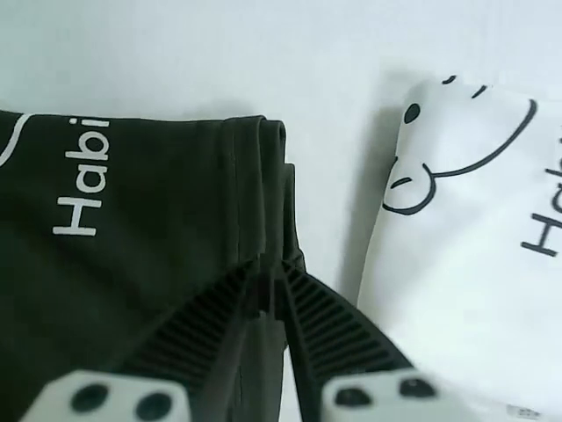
(1) Find the distance between the black line drawing near (431, 188) and the camera. Roughly is fine.
Solution: 176 mm.
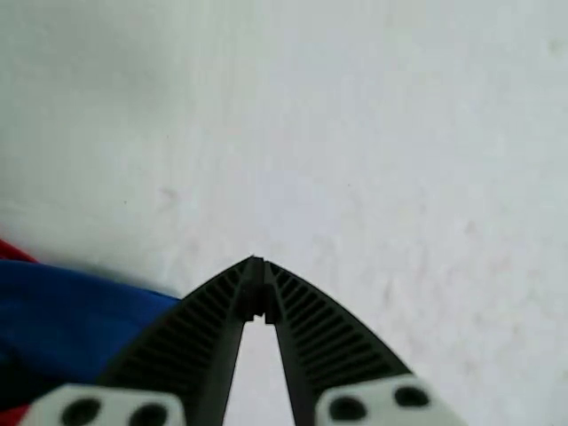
(2) Find the distance between the spot at pixel (297, 137) and the camera. Roughly is fine.
Solution: 194 mm.
